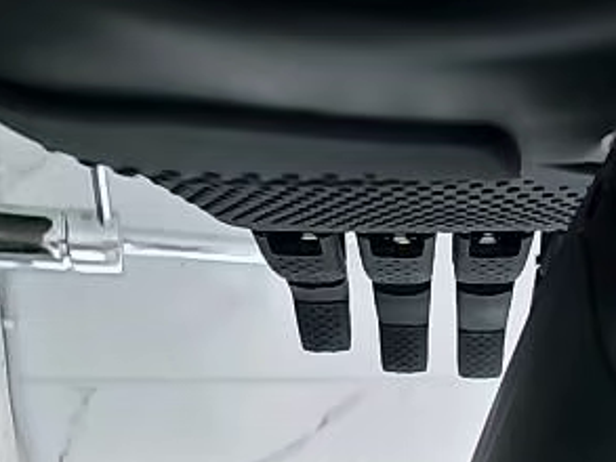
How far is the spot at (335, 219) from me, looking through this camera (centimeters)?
In this image, the depth of the spot at (335, 219) is roughly 11.1 centimeters.
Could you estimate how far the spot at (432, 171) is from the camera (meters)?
The camera is separated from the spot at (432, 171) by 0.072 meters.
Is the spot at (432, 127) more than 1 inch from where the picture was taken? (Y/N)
Y
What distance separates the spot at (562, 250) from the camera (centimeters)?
The depth of the spot at (562, 250) is 6.3 centimeters.
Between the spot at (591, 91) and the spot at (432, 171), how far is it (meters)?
A string stretched from the spot at (432, 171) to the spot at (591, 91) would measure 0.020 meters.
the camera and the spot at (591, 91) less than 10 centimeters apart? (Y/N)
Y
